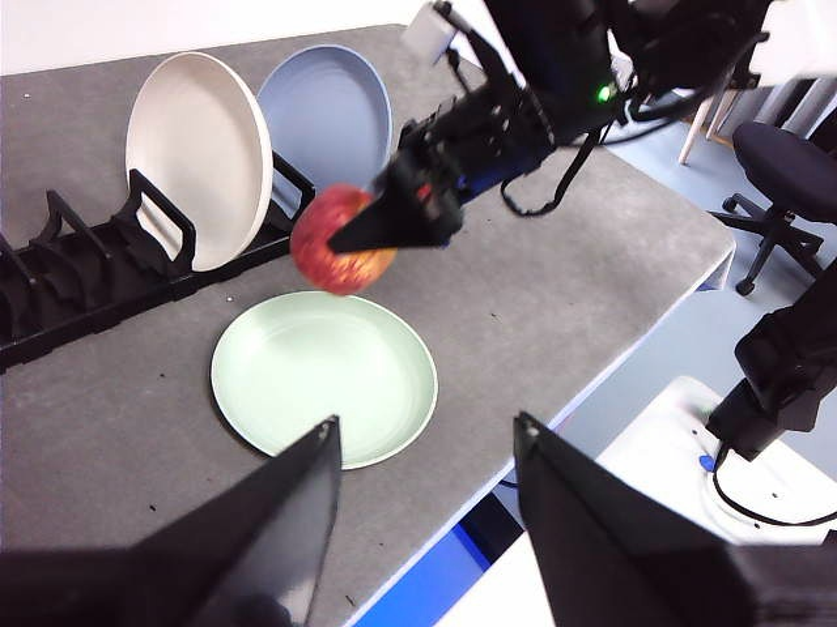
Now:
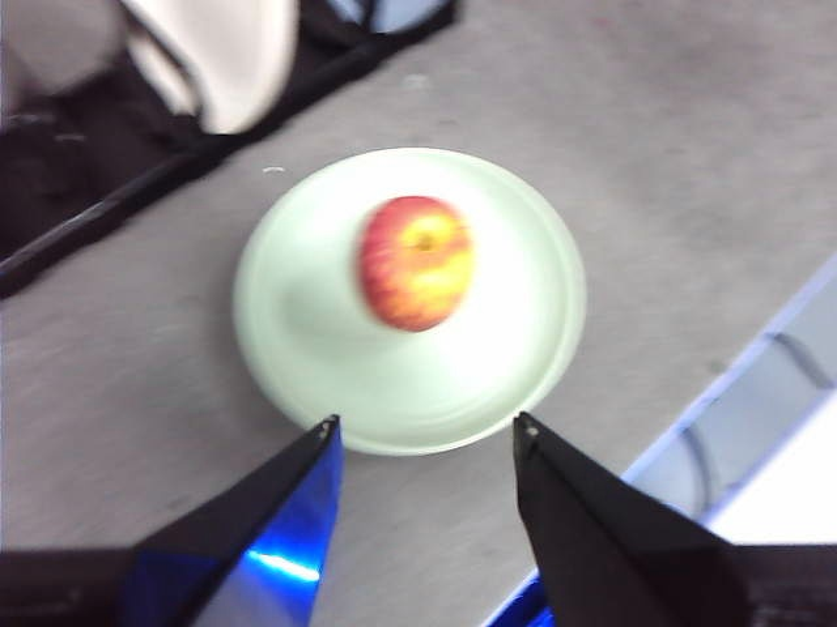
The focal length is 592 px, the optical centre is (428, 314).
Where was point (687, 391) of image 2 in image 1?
[505, 447]
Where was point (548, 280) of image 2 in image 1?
[418, 375]
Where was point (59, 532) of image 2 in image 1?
[53, 530]
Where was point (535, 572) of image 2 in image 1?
[411, 556]
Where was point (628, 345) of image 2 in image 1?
[469, 419]
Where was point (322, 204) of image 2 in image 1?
[266, 322]
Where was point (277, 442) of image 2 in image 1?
[229, 471]
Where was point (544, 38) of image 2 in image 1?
hidden
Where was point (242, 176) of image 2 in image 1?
[207, 302]
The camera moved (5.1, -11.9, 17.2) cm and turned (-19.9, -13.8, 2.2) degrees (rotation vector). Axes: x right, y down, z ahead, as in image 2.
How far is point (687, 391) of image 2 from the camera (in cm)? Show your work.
Same point in image 1: (505, 447)
Lens distortion: small
Corrected for the turn = (505, 447) rotated by (19.9, 13.8, -2.2) degrees = (658, 234)
Shift in y = 234 − 391 = -157 px
Pixels from centre = 234 − 314 = -80 px
Depth = (focal length × move down − pixels from centre × move ahead) / shift = (592 × (-11.9) − (-80) × 17.2) / (-157) = (-7044.8 − (-1376)) / (-157) = -5668.8 / (-157) = 36.1 cm
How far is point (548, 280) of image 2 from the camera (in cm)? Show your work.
Same point in image 1: (418, 375)
Lens distortion: small
Corrected for the turn = (418, 375) rotated by (19.9, 13.8, -2.2) degrees = (564, 162)
Shift in y = 162 − 280 = -118 px
Pixels from centre = 162 − 314 = -152 px
Depth = (focal length × move down − pixels from centre × move ahead) / shift = (592 × (-11.9) − (-152) × 17.2) / (-118) = (-7044.8 − (-2614.4)) / (-118) = -4430.4 / (-118) = 37.5 cm
